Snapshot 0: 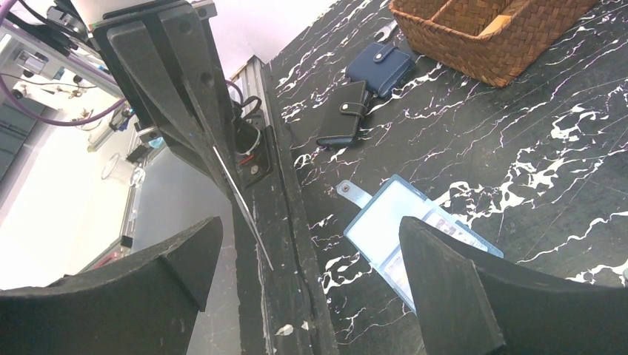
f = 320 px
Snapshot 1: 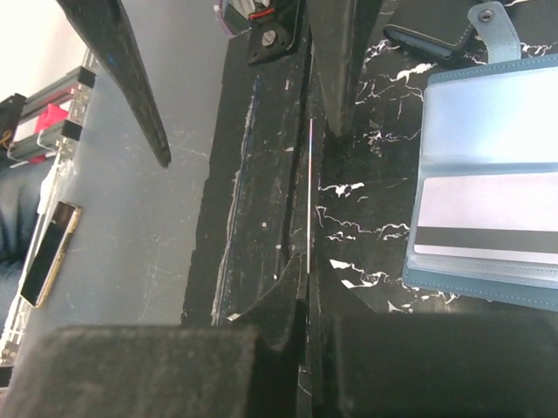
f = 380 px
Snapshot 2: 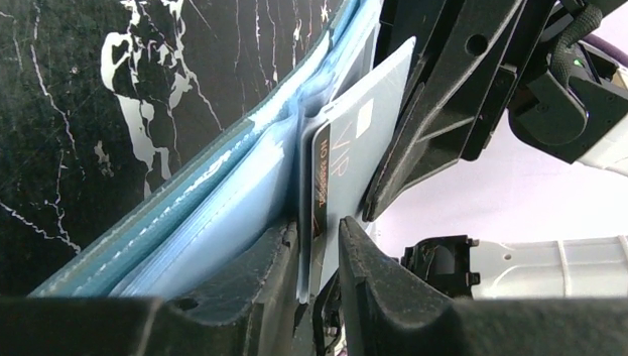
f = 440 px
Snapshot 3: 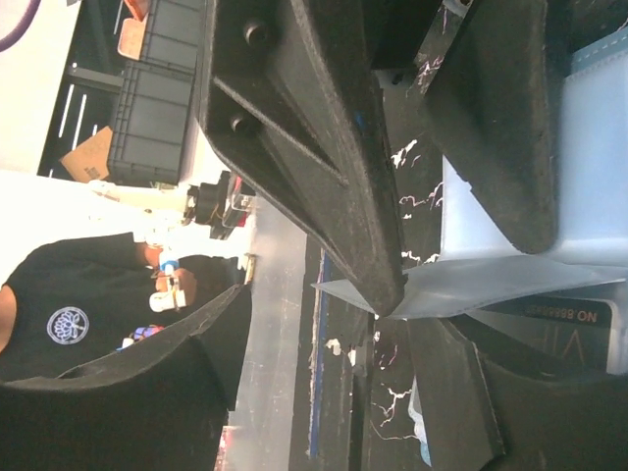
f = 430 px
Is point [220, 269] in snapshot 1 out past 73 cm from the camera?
no
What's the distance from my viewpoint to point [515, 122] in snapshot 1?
22.5 cm
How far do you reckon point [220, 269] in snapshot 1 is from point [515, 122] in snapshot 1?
28.1 cm
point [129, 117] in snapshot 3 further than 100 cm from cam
yes
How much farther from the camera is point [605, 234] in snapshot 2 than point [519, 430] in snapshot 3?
62.1 cm
